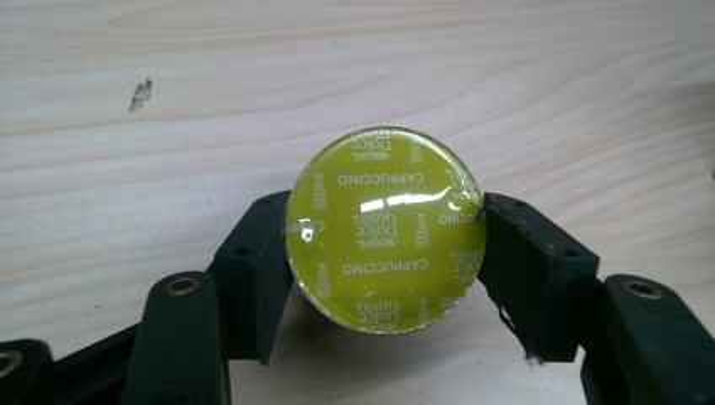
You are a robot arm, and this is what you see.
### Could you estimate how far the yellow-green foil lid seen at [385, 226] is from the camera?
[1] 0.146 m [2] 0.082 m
2

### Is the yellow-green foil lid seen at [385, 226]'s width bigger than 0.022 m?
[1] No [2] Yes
2

